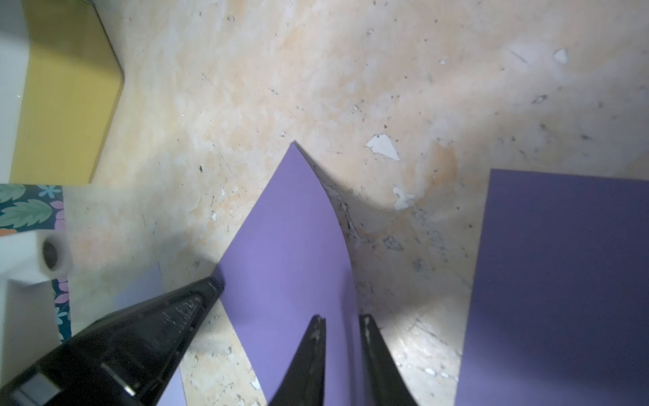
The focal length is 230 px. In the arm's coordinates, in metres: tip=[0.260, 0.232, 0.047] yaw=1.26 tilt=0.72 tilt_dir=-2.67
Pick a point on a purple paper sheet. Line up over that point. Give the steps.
Purple paper sheet: pixel (557, 341)
Going straight down, the gripper lands at: (372, 295)
Error right in the image ≈ 0.077 m
Error up in the image ≈ -0.002 m
Image right, in the arm's axes = (cos(yaw), sin(yaw)) = (cos(1.26), sin(1.26)) = (0.306, 0.952)
Image up, in the arm's axes = (-sin(yaw), cos(yaw)) = (-0.952, 0.306)
Move = error right · image right + error up · image up = 0.077 · (0.306, 0.952) + (-0.002) · (-0.952, 0.306) = (0.025, 0.073) m
Goal = tip + move = (0.260, 0.232) + (0.025, 0.073) = (0.285, 0.305) m
Length of the move = √(0.025² + 0.073²) = 0.077 m
Lined up to begin with (within 0.02 m)? 0.077 ≥ 0.02, so no
